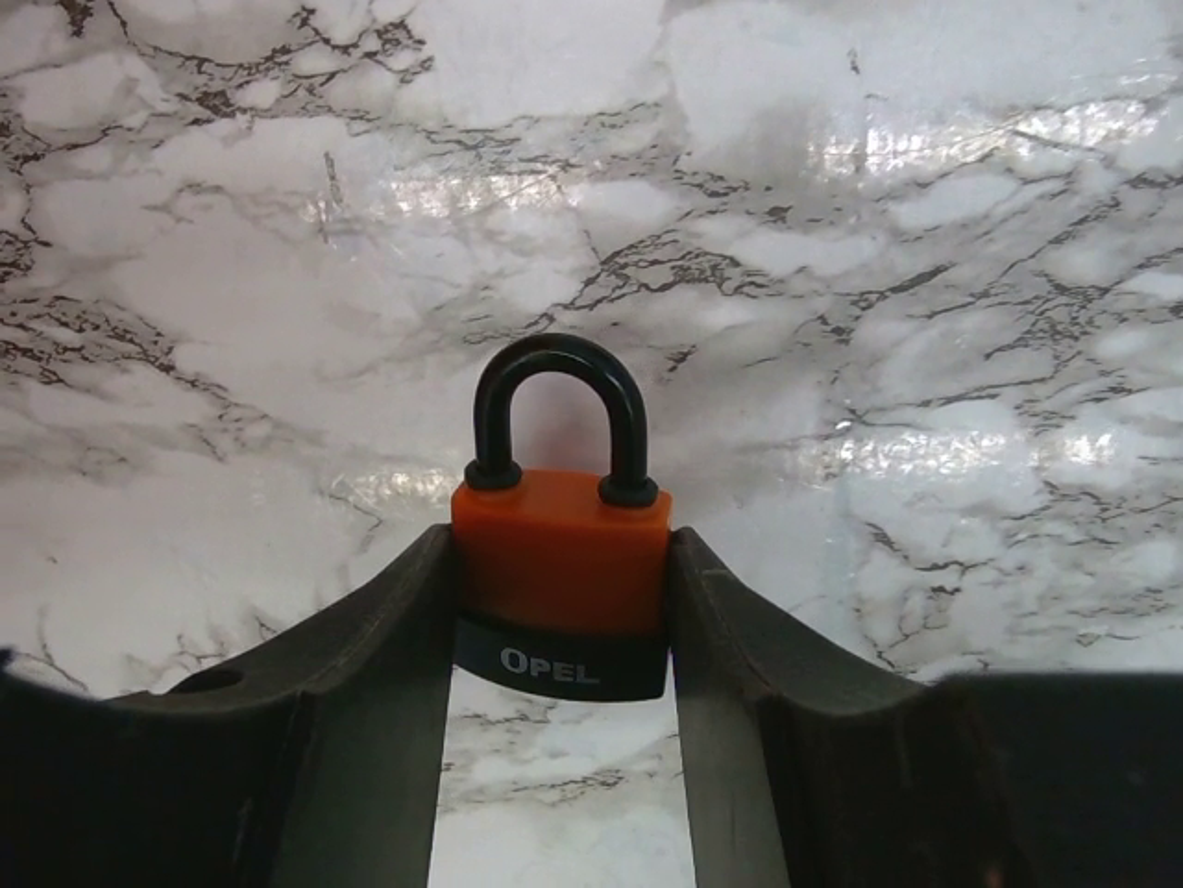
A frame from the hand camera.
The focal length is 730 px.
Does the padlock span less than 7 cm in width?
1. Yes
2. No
1
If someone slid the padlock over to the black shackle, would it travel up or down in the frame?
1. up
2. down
1
